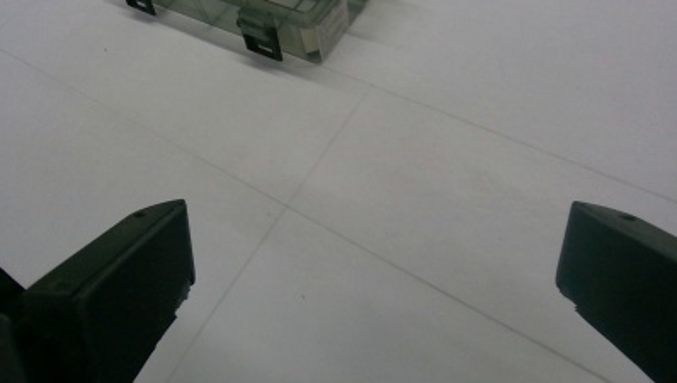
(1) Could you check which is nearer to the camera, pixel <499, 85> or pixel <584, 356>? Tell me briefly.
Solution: Pixel <584, 356>, I think.
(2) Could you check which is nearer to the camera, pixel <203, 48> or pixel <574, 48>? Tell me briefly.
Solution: Pixel <574, 48>, I think.
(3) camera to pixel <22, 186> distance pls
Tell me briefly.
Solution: Depth: 9.0 inches.
